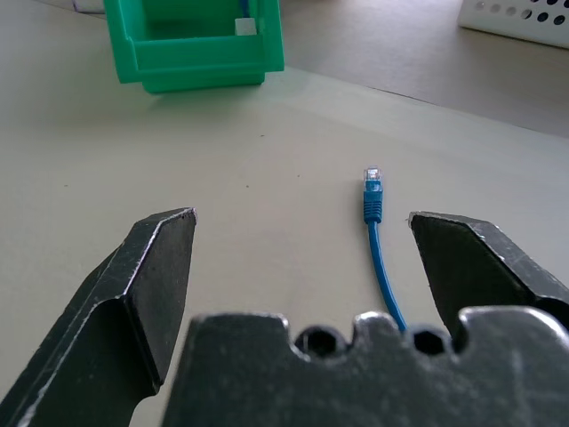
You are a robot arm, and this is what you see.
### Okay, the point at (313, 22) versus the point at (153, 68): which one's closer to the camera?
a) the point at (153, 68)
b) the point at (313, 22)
a

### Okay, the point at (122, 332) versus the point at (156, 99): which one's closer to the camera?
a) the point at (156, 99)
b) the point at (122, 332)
b

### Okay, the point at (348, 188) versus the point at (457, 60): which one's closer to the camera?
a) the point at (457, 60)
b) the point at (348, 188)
b

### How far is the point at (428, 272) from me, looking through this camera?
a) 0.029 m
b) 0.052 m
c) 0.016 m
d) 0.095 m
d

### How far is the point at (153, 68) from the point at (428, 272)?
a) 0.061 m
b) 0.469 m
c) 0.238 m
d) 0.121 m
c

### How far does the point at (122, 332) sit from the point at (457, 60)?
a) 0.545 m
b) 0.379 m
b

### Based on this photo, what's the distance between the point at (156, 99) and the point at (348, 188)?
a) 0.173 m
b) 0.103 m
a

